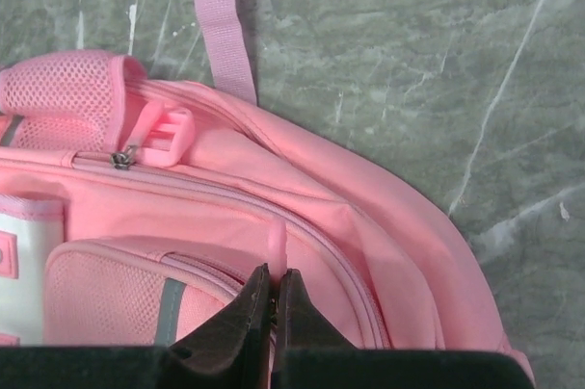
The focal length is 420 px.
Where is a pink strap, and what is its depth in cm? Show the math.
Pixel: (216, 23)
Opposite edges: (207, 53), (244, 45)
Apparent size = sqrt((244 - 207)**2 + (53 - 45)**2) = 38 px
Real size ~ 2.3 cm
Distance from the camera = focal length * real size / apparent size = 420 * 2.3 / 38 = 25.4 cm
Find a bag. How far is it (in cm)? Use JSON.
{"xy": [94, 190], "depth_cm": 21.6}
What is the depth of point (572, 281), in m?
0.205
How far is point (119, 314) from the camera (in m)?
0.190
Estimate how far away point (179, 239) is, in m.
0.205
